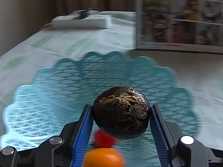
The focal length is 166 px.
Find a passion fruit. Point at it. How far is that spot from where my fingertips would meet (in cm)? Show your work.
Where the fingertips would meet: pixel (120, 111), depth ≈ 13.1 cm
Passion fruit: pixel (121, 112), depth ≈ 10.6 cm
Forward = object depth - fingertip depth = 10.6 - 13.1 = -2.5 cm
Right of the fingertips ≈ 0.1 cm
Down from the fingertips ≈ -0.6 cm
Total distance = √(forward² + right² + down²) = √((-2.5)² + 0.1² + (-0.6)²) = 2.6 cm
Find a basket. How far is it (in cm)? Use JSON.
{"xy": [57, 85], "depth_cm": 23.1}
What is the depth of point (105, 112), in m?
0.11
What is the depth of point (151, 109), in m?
0.11
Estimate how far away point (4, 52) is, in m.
0.63
